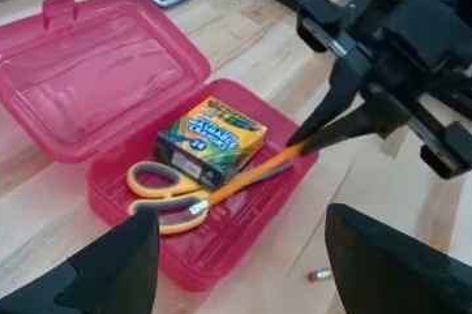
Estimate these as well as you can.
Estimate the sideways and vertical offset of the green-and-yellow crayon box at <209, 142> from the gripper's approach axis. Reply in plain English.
Shift 0.6 cm to the left and 7.0 cm down.
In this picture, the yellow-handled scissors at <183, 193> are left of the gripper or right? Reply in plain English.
My answer: left.
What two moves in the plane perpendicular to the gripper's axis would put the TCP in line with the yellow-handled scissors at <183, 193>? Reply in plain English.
The in-plane displacement from the gripper axis to the yellow-handled scissors at <183, 193> amounts to 3.0 cm to the left and 11.1 cm down.
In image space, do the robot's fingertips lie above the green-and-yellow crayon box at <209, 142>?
No.
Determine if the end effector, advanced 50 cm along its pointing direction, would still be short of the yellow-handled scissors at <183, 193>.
No.
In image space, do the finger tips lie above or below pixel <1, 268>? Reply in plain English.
In the picture, the finger tips are above pixel <1, 268>.
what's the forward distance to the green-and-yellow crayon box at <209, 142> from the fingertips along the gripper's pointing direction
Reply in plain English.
Approximately 27.2 cm.
